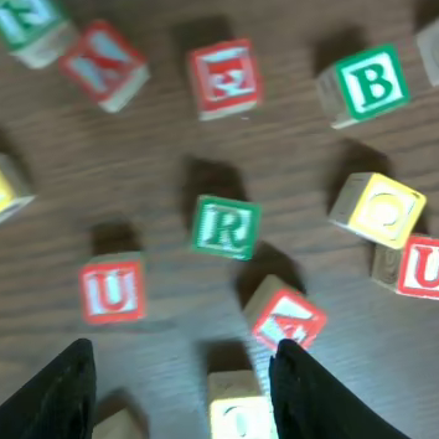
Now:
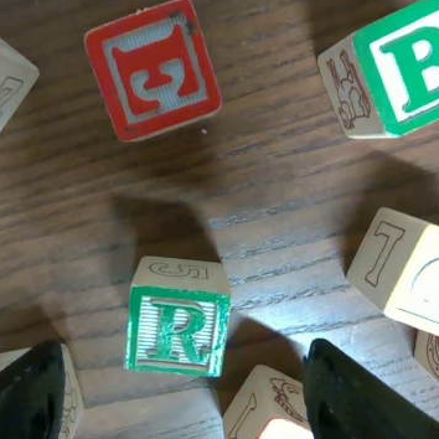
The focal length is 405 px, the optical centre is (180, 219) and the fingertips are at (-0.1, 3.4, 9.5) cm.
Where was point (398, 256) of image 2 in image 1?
[357, 193]
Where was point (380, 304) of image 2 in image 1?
[346, 222]
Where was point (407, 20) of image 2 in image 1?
[362, 58]
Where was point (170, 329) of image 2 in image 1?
[221, 227]
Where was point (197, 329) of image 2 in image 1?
[238, 227]
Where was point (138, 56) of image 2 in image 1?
[218, 65]
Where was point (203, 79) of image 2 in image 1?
[253, 81]
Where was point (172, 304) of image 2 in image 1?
[225, 211]
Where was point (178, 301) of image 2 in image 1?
[229, 209]
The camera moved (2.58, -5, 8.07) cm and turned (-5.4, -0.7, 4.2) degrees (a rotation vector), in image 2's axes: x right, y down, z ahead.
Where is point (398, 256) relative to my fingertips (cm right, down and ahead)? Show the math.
Same point in image 1: (357, 193)
Lens distortion: small
With the camera's turn undone = (357, 193) rotated by (5.4, 0.7, -4.2) degrees = (361, 141)
Shift in y = 141 − 256 = -115 px
Pixels from centre = 141 − 219 = -78 px
Depth = (focal length × move down − pixels from centre × move ahead) / shift = (405 × (-5) − (-78) × 8.07) / (-115) = (-2025 − (-629.46)) / (-115) = -1395.54 / (-115) = 12.1 cm
Right of the camera = (x − centre x) × depth / focal length = (398 − 180) × 12.1 / 405 = 6.5 cm
Down from the camera = (y − centre y) × depth / focal length = (256 − 219) × 12.1 / 405 = 1.1 cm
Offset = (right, down, depth) − fingertips = (6.5, 1.1, 12.1) − (-0.1, 3.4, 9.5) = (6.6, -2.3, 2.6) cm
Between the fingers? no
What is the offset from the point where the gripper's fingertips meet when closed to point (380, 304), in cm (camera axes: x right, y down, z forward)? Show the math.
Same point in image 1: (346, 222)
Lens distortion: small
With the camera's turn undone = (346, 222) rotated by (5.4, 0.7, -4.2) degrees = (351, 171)
Shift in y = 171 − 304 = -133 px
Pixels from centre = 171 − 219 = -48 px
Depth = (focal length × move down − pixels from centre × move ahead) / shift = (405 × (-5) − (-48) × 8.07) / (-133) = (-2025 − (-387.36)) / (-133) = -1637.64 / (-133) = 12.3 cm
Right of the camera = (x − centre x) × depth / focal length = (380 − 180) × 12.3 / 405 = 6.1 cm
Down from the camera = (y − centre y) × depth / focal length = (304 − 219) × 12.3 / 405 = 2.6 cm
Offset = (right, down, depth) − fingertips = (6.1, 2.6, 12.3) − (-0.1, 3.4, 9.5) = (6.2, -0.8, 2.8) cm
Between the fingers? no
